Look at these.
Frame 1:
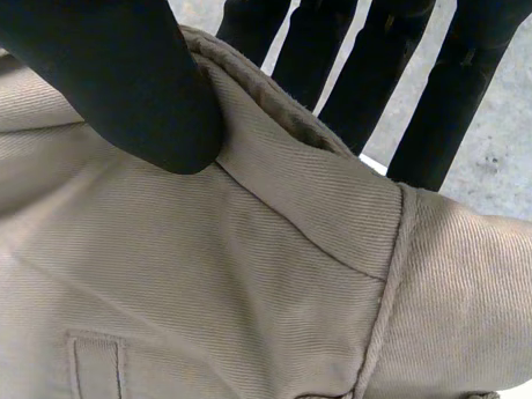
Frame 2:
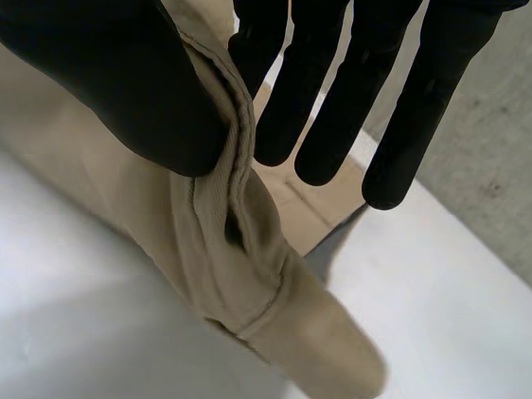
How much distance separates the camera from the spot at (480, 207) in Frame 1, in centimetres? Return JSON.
{"estimate_cm": 59.4}
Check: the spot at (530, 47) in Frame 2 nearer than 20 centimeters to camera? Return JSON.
{"estimate": false}
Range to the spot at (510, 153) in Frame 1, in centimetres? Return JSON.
{"estimate_cm": 56.1}
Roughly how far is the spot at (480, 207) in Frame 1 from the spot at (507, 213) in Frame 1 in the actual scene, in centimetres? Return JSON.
{"estimate_cm": 3.2}
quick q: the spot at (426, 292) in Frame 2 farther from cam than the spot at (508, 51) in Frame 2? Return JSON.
{"estimate": false}
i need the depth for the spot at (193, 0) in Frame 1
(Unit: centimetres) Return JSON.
{"estimate_cm": 69.4}
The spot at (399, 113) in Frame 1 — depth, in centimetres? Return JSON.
{"estimate_cm": 60.7}
